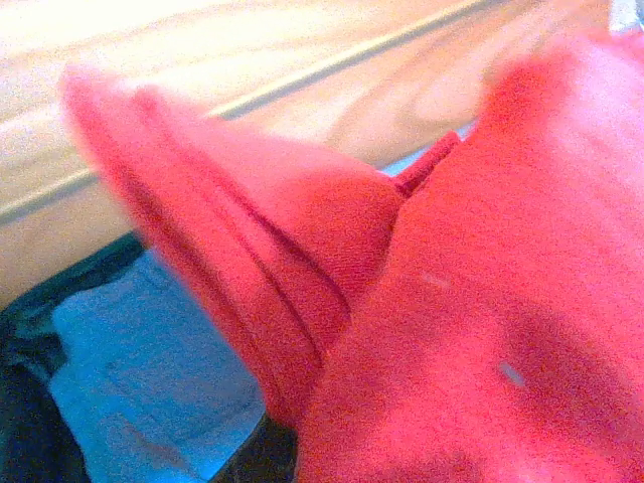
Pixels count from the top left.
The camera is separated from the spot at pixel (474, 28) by 56.8 centimetres.
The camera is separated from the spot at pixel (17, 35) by 33.9 centimetres.
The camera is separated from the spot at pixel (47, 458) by 35.2 centimetres.
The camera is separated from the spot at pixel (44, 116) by 38.3 centimetres.
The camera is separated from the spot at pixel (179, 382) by 37.9 centimetres.
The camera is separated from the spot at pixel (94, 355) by 40.0 centimetres.
